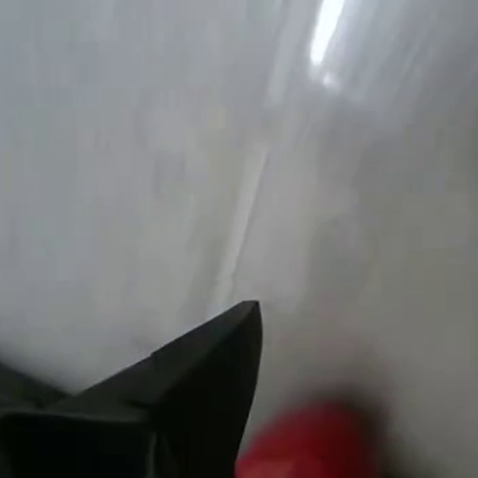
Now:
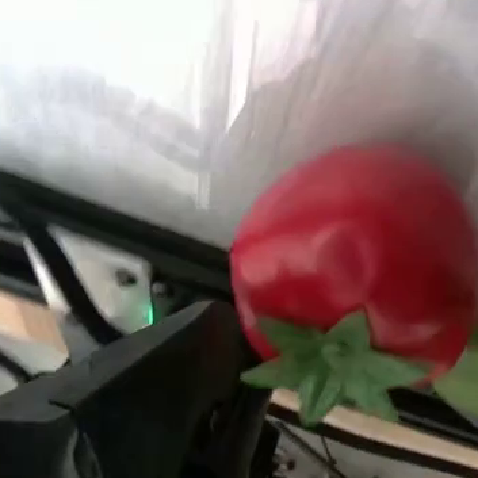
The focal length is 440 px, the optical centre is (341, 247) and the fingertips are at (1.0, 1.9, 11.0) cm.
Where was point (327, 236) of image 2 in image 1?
[290, 462]
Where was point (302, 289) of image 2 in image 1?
out of view
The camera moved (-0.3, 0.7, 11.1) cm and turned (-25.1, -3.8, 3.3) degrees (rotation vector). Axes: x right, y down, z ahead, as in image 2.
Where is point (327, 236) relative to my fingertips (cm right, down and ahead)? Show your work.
Match in image 1: (290, 462)
Lens distortion: small, but the point shifts too little to triangulate reliably
Depth ≈ 9.2 cm
Right of the camera = (x - centre x) × depth / focal length = (327 - 341) × 9.2 / 440 = -0.3 cm
Down from the camera = (y - centre y) × depth / focal length = (236 - 247) × 9.2 / 440 = -0.2 cm
From the fingertips = (right, down, depth) - fingertips = (-0.3, -0.2, 9.2) - (1.0, 1.9, 11.0) = (-1.3, -2.1, -1.8) cm
Between the fingers? no
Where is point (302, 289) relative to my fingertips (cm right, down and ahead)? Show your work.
Match in image 1: out of view, so can't triangulate
Depth ≈ 9.3 cm
Right of the camera = (x - centre x) × depth / focal length = (302 - 341) × 9.3 / 440 = -0.8 cm
Down from the camera = (y - centre y) × depth / focal length = (289 - 247) × 9.3 / 440 = 0.9 cm
From the fingertips = (right, down, depth) - fingertips = (-0.8, 0.9, 9.3) - (1.0, 1.9, 11.0) = (-1.8, -1.0, -1.7) cm
Between the fingers? maybe
